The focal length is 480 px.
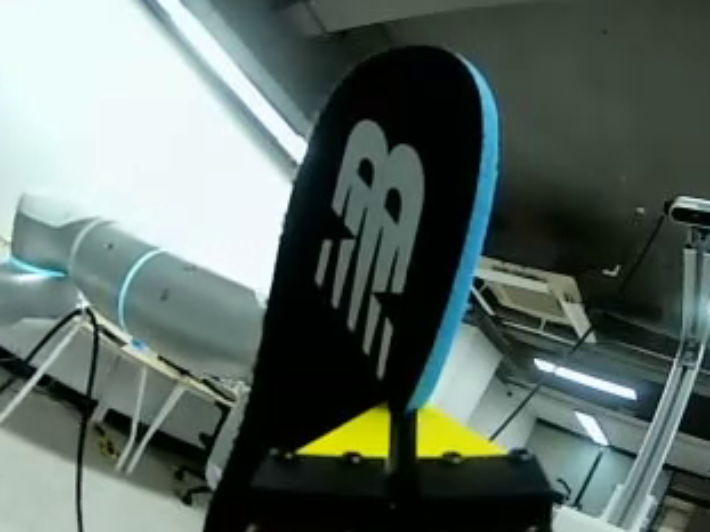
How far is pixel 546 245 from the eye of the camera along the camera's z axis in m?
4.155

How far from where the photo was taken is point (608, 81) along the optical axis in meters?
2.275

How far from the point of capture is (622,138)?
2.574 metres

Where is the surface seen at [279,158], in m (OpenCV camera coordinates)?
(-0.582, -0.812, 3.589)

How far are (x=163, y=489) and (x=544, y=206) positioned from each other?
3560 millimetres

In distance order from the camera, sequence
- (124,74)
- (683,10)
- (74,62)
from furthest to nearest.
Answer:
1. (124,74)
2. (74,62)
3. (683,10)

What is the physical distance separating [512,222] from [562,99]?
5.663ft

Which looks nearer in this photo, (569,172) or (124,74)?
(124,74)

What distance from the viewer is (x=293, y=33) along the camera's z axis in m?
3.072

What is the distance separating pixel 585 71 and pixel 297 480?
2833mm

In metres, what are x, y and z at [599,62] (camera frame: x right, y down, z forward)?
(1.322, -1.103, 2.215)

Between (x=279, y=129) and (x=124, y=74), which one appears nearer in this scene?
(x=124, y=74)

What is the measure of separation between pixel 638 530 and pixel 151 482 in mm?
2960

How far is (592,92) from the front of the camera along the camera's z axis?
2431mm

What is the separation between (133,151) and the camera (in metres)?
2.831

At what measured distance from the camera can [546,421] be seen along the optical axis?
19.142 ft

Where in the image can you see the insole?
(368, 222)

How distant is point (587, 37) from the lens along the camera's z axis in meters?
2.117
